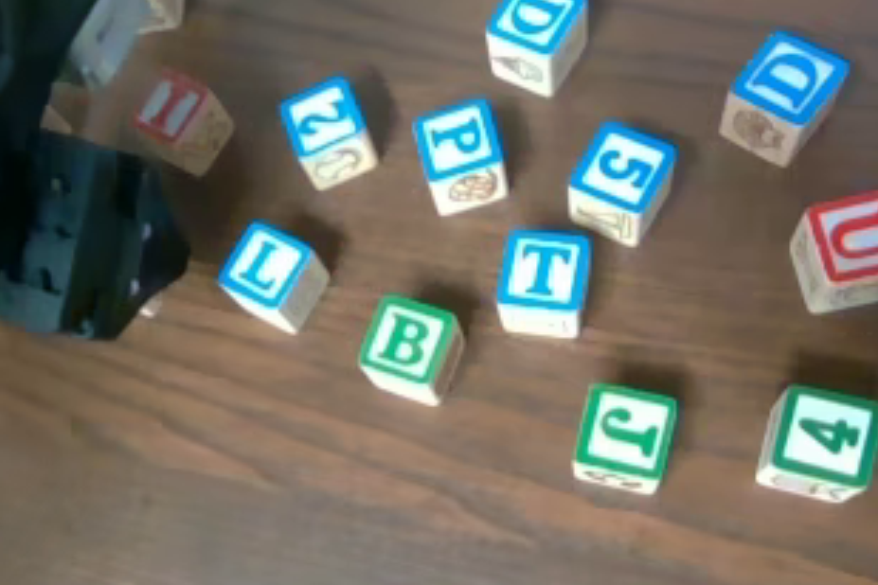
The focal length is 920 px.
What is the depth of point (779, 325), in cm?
34.2
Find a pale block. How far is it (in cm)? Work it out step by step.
Location: (535, 32)
Edges: (494, 16), (581, 53)
Span in the image = √((581 − 494)² + (53 − 16)²) = 95 px
Physical span ≈ 3.8 cm
Distance = focal length × physical span ÷ span in the image = 920 × 3.8 ÷ 95 = 36.8 cm
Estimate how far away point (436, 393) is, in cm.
35.3
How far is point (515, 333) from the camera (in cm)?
36.6
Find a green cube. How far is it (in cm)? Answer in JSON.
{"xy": [819, 447], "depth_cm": 30.1}
